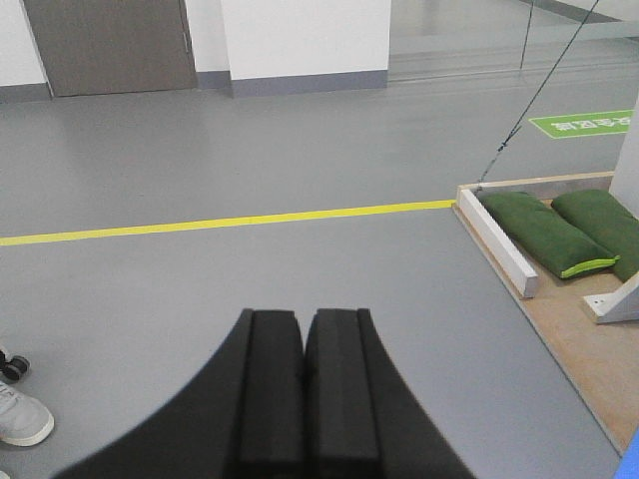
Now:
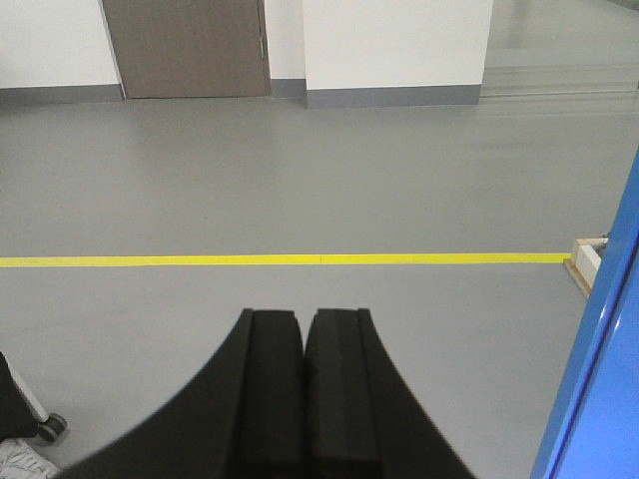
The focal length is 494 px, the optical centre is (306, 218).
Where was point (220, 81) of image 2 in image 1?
[147, 76]
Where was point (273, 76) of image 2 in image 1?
[198, 69]
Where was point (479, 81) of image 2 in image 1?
[385, 67]
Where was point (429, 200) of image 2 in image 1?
[344, 167]
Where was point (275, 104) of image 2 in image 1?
[202, 96]
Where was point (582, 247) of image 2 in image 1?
[463, 191]
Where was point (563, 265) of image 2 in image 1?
[451, 209]
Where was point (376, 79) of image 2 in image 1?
[295, 68]
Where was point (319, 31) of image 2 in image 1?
[238, 25]
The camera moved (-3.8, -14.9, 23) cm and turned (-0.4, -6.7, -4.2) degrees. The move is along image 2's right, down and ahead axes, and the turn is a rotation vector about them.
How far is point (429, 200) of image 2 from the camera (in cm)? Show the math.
In image 1: (344, 167)
Lens distortion: small
Without the rotation = (344, 167) rotated by (0.4, 6.7, 4.2) degrees = (407, 168)
Disparity in y = 168 - 200 = -32 px
Pixels from centre = 168 - 218 = -50 px
Depth = (focal length × move down - pixels from centre × move ahead) / disparity = (494 × (-14.9) - (-50) × 23) / (-32) = (-7360.6 - (-1150)) / (-32) = -6210.6 / (-32) = 194.1 cm
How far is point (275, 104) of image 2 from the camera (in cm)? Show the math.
In image 1: (202, 96)
Lens distortion: small
Without the rotation = (202, 96) rotated by (0.4, 6.7, 4.2) degrees = (270, 89)
Disparity in y = 89 - 104 = -15 px
Pixels from centre = 89 - 218 = -129 px
Depth = (focal length × move down - pixels from centre × move ahead) / disparity = (494 × (-14.9) - (-129) × 23) / (-15) = (-7360.6 - (-2967)) / (-15) = -4393.6 / (-15) = 292.9 cm
